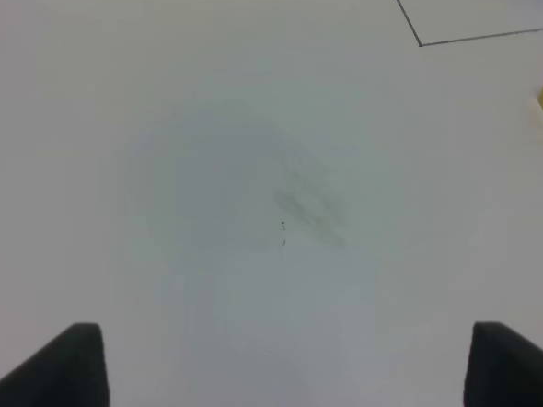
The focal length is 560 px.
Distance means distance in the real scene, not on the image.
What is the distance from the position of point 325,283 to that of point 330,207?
59 millimetres

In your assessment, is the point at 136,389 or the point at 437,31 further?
the point at 437,31

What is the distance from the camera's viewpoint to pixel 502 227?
1.263ft

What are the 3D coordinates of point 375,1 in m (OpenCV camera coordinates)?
(0.096, -0.188, 0.524)

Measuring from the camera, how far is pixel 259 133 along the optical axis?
438 mm

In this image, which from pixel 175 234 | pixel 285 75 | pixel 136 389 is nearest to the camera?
pixel 136 389

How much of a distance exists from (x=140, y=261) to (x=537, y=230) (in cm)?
26.9

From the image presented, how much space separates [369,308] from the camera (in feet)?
1.16

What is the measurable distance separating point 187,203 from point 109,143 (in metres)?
0.09

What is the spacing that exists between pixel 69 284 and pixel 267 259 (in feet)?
0.43

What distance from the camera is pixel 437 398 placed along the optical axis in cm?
32.4

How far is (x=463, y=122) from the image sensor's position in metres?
0.44

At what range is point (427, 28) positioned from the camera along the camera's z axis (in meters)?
0.50

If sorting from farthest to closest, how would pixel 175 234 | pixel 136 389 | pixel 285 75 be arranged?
pixel 285 75
pixel 175 234
pixel 136 389

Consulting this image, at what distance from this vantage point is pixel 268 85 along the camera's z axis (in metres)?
0.47

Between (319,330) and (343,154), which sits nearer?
(319,330)

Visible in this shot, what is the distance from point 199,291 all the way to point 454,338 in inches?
6.34

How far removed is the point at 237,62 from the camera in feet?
1.59

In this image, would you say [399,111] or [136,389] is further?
[399,111]

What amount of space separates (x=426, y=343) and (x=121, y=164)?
250mm

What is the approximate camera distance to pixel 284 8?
522 mm

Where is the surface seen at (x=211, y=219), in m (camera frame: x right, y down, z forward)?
(-0.043, 0.011, 0.395)

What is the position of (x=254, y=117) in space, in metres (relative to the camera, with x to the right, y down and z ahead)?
(-0.014, -0.069, 0.447)
